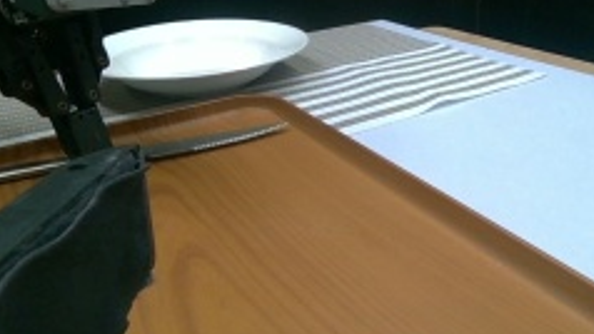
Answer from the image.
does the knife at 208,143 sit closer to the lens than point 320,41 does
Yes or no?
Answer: yes
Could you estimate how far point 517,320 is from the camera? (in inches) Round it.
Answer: 8 in
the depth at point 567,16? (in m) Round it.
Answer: 1.37 m
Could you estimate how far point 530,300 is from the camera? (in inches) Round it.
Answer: 9 in
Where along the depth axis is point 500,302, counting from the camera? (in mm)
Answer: 221 mm
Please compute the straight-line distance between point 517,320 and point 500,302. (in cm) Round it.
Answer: 1 cm
